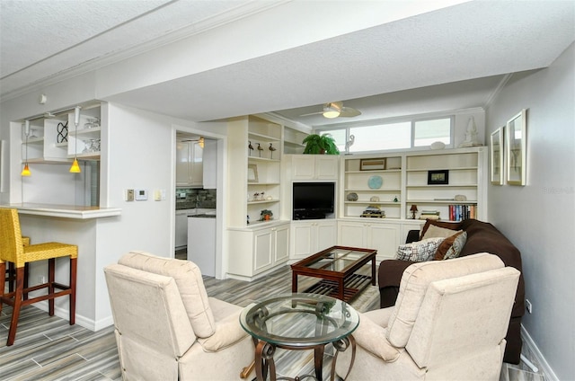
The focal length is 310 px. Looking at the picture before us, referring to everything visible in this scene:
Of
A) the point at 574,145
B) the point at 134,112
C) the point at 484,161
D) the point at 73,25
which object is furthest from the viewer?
the point at 484,161

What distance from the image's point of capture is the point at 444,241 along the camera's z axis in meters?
2.95

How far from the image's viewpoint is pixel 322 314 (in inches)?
82.3

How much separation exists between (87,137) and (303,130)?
3.71m

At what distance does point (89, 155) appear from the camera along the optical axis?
3281 mm

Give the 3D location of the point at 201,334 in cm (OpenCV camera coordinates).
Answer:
(-50, 83, 181)

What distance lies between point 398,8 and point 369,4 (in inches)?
6.1

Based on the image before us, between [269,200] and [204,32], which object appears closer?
[204,32]

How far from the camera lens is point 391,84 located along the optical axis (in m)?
2.47

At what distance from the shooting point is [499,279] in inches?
66.1

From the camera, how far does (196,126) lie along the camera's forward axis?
4.00m

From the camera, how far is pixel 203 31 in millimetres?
2240

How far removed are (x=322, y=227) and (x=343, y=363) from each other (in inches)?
140

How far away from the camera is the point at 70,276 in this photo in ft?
10.1

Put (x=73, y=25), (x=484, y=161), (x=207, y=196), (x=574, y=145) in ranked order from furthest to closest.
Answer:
1. (x=207, y=196)
2. (x=484, y=161)
3. (x=73, y=25)
4. (x=574, y=145)

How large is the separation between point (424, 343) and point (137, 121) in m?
3.23

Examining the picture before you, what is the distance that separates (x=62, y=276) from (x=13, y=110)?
2321 mm

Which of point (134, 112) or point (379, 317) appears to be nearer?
point (379, 317)

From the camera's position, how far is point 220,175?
14.7ft

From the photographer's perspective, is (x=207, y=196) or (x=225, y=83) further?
(x=207, y=196)

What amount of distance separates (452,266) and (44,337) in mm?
3406

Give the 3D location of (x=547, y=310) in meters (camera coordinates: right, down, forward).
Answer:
(1.86, 0.86, 2.24)

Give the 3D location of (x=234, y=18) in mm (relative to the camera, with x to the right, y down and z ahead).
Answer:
(-355, -1143, 2078)
